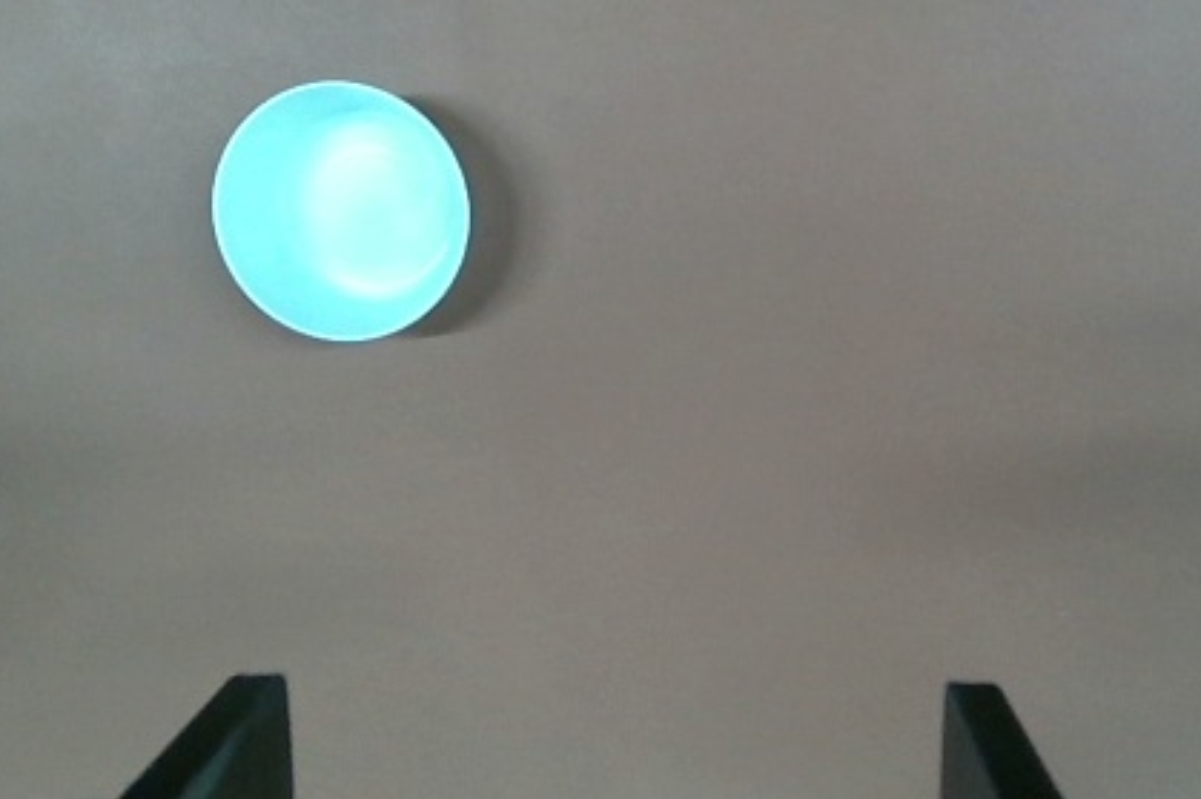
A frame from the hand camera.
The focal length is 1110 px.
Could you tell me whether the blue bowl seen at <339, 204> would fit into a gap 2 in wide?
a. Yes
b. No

b

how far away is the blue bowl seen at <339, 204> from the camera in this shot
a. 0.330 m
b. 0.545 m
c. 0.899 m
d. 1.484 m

b

